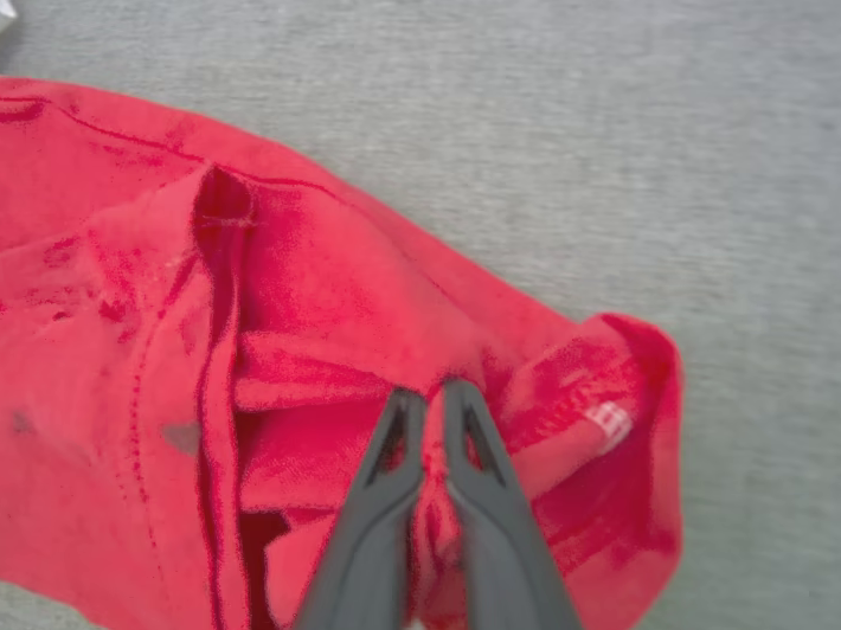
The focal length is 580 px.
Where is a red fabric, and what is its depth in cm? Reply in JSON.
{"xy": [84, 438], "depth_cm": 11.4}
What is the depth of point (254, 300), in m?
0.134
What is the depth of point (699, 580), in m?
0.127
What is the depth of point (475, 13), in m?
0.170
